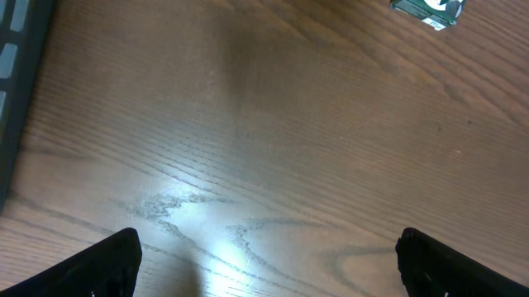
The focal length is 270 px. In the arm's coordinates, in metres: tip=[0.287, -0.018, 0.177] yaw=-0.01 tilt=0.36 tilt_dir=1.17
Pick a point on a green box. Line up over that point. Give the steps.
Green box: at (438, 12)
Spot straight below the gripper: (239, 159)
Error right in the image ≈ 0.192 m
Error up in the image ≈ 0.147 m
Image right, in the arm's axes = (cos(yaw), sin(yaw)) = (cos(-0.01), sin(-0.01)) = (1.000, -0.010)
Image up, in the arm's axes = (-sin(yaw), cos(yaw)) = (0.010, 1.000)
Move = error right * image right + error up * image up = 0.192 * (1.000, -0.010) + 0.147 * (0.010, 1.000) = (0.193, 0.145) m
Target = tip + move = (0.287, -0.018) + (0.193, 0.145) = (0.480, 0.127) m
Distance to move = sqrt(0.193^2 + 0.145^2) = 0.241 m
Lined up before moving (within 0.02 m)? 0.241 >= 0.02, so no
